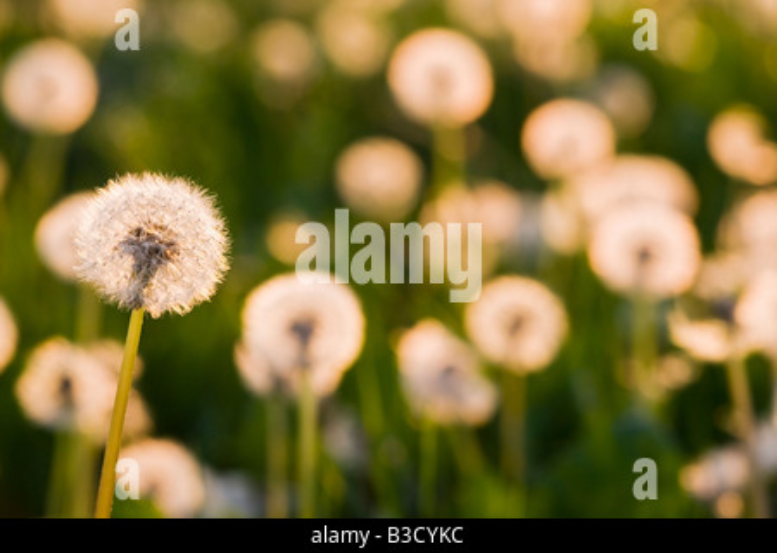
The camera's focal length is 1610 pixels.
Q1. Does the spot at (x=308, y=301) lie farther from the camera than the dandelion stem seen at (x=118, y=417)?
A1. Yes

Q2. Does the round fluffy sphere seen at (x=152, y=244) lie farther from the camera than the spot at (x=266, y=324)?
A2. No

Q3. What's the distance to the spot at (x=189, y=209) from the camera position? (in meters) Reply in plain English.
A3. In this image, the depth of the spot at (x=189, y=209) is roughly 0.478 meters.

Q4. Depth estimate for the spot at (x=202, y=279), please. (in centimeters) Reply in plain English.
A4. The distance from the camera to the spot at (x=202, y=279) is 46.6 centimeters.

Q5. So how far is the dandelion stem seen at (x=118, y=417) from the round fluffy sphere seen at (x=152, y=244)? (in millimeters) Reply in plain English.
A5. Measured point to point, the dandelion stem seen at (x=118, y=417) and the round fluffy sphere seen at (x=152, y=244) are 52 millimeters apart.

